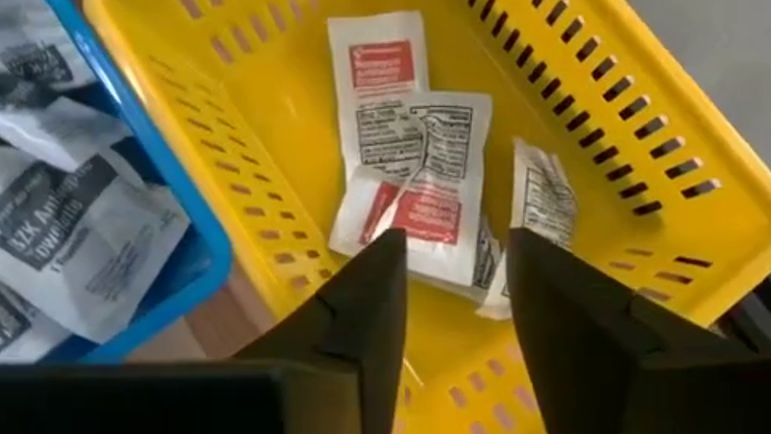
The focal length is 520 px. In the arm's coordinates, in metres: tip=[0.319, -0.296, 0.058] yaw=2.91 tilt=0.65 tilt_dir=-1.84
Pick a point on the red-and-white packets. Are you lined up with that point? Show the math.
Red-and-white packets: at (421, 175)
Where the gripper would land if it went straight down: (443, 266)
Error right in the image ≈ -0.006 m
Error up in the image ≈ 0.029 m
Image right, in the arm's axes = (cos(yaw), sin(yaw)) = (cos(2.91), sin(2.91)) = (-0.973, 0.230)
Image up, in the arm's axes = (-sin(yaw), cos(yaw)) = (-0.230, -0.973)
Move = error right × image right + error up × image up = -0.006 × (-0.973, 0.230) + 0.029 × (-0.230, -0.973) = (-0.001, -0.030) m
New position = tip + move = (0.319, -0.296) + (-0.001, -0.030) = (0.318, -0.326) m
Length of the move = √((-0.001)² + (-0.030)²) = 0.030 m
Lined up (within 0.02 m)? 0.030 ≥ 0.02, so no
